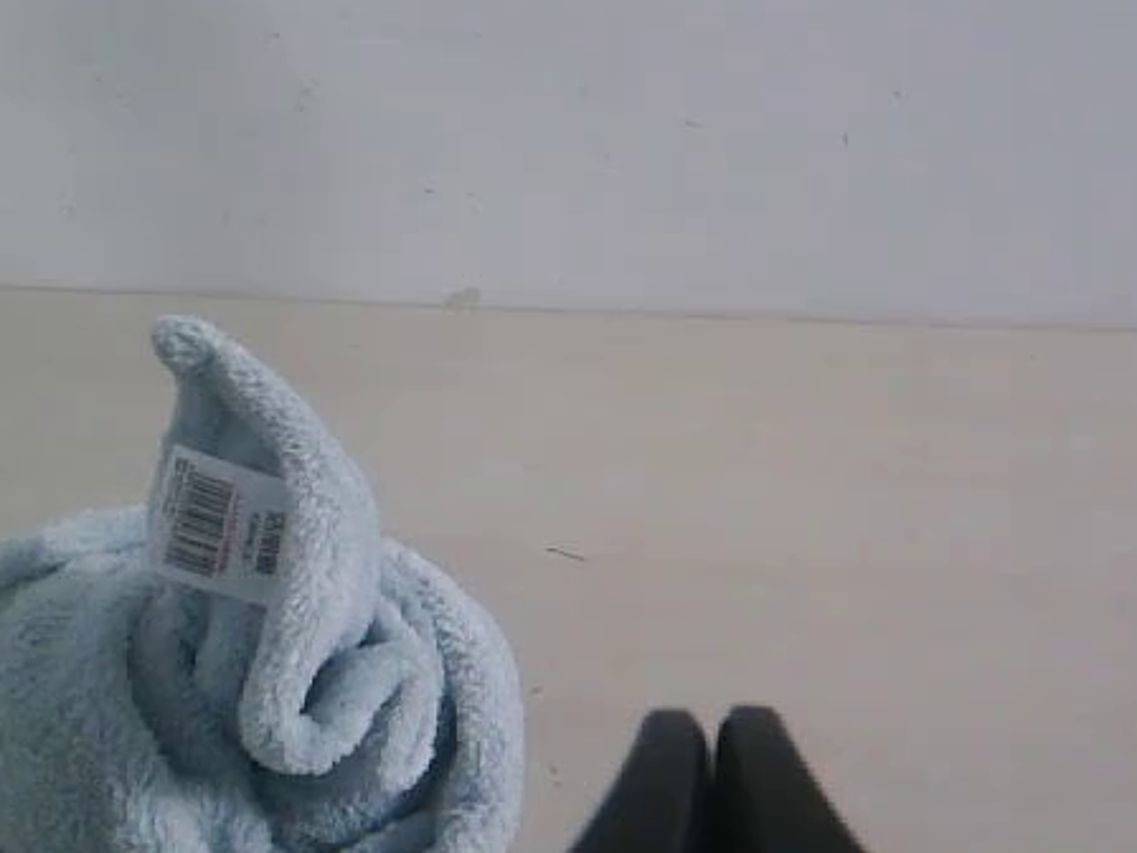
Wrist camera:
Would you mind estimating how wide the small white tag at (222, 511) is? (in cm) No need to be exact.
Approximately 3 centimeters.

Range to the small white tag at (222, 511)? (in cm) No need to be exact.
Approximately 24 centimeters.

I'd like to know the distance between the small white tag at (222, 511) and the towel at (222, 722). (in cm) No need to be exact.
Approximately 6 centimeters.

